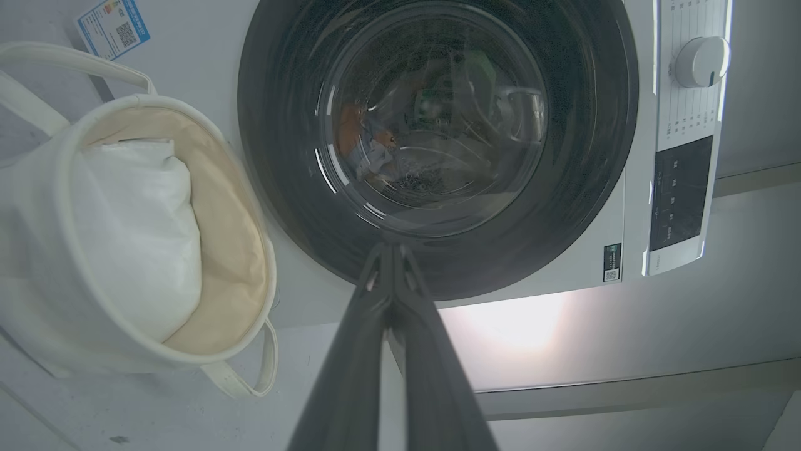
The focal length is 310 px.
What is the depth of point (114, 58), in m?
0.427
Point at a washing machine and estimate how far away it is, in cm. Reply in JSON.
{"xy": [485, 132], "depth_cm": 43.1}
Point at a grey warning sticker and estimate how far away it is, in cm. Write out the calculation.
Location: (610, 249)
Edge pixels: (611, 281), (612, 245)
Size in the image = √((612 - 611)² + (281 - 245)²) = 36 px
Actual size ≈ 5.6 cm
Depth = focal length × actual size / size in the image = 310 × 5.6 / 36 = 48.2 cm
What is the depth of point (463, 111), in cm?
43.0
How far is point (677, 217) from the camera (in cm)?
42.9
